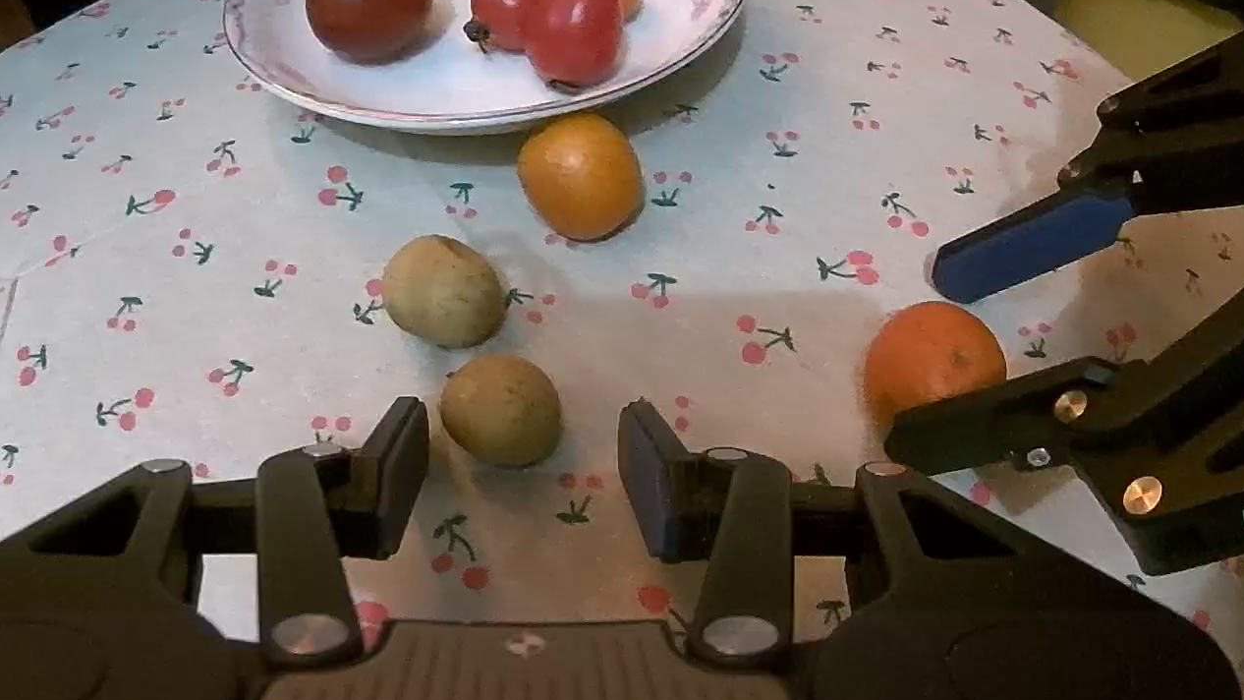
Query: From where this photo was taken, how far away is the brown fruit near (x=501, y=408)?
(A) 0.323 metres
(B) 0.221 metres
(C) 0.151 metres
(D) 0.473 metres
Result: C
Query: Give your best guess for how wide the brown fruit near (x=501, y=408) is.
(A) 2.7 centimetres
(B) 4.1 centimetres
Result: A
